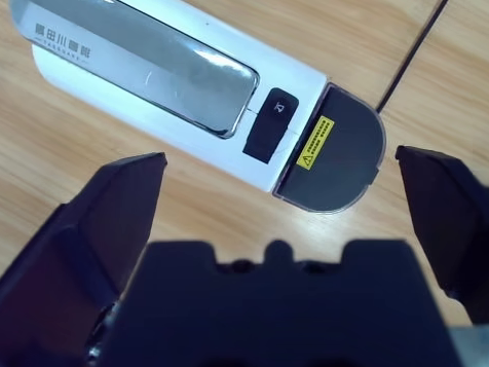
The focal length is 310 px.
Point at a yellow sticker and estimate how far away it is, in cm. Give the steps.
Pixel: (310, 152)
Edges: (302, 167), (328, 119)
Apparent span = √((328 − 302)² + (167 − 119)²) = 55 px
True span ≈ 4.5 cm
Distance from the camera = focal length × true span / apparent span = 310 × 4.5 / 55 = 25.4 cm
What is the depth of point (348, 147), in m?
0.251
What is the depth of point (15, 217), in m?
0.436
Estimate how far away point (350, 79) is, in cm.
40.9
